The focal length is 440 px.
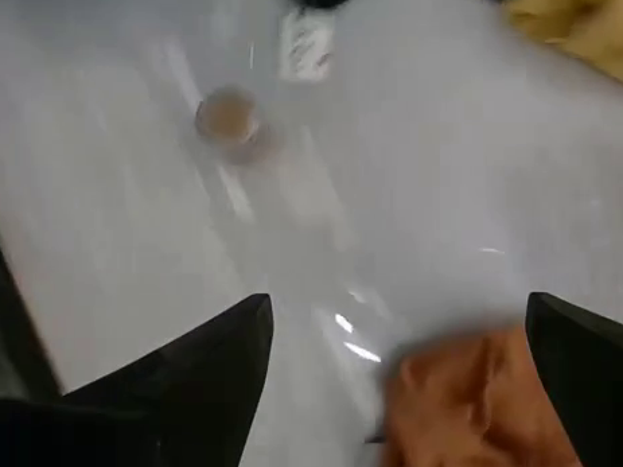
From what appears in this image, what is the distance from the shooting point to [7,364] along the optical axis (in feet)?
1.048

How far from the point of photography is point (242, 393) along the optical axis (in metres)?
0.089

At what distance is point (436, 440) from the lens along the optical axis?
0.275 metres

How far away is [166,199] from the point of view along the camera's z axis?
320mm

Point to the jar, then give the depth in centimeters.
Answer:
[226, 117], 31.9 centimeters

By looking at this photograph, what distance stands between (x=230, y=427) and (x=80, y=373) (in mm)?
285

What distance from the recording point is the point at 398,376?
0.993ft

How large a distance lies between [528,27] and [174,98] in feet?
0.880

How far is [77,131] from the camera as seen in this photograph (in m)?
0.317

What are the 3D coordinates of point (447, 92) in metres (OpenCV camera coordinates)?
(0.103, -0.107, 0.323)

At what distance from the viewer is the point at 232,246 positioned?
0.322m

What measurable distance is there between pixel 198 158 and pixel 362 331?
17.3 centimetres

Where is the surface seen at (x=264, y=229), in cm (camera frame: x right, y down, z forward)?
(-3.3, -0.3, 32.2)

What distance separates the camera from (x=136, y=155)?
0.318 meters

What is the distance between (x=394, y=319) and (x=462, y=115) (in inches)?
6.44
